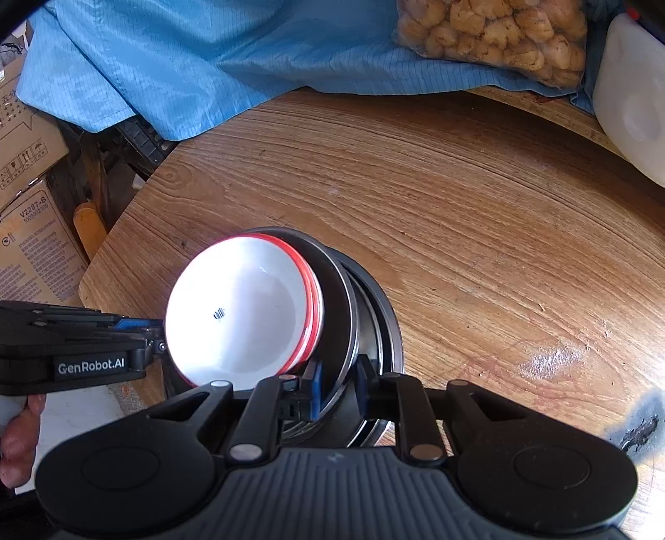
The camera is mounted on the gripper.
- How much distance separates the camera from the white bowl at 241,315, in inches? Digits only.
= 5.8
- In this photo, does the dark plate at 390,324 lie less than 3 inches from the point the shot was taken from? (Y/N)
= N
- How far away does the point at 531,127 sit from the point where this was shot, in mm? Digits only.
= 232
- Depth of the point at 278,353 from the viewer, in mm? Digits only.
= 135
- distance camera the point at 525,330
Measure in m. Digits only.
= 0.177
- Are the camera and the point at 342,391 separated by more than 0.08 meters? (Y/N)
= Y
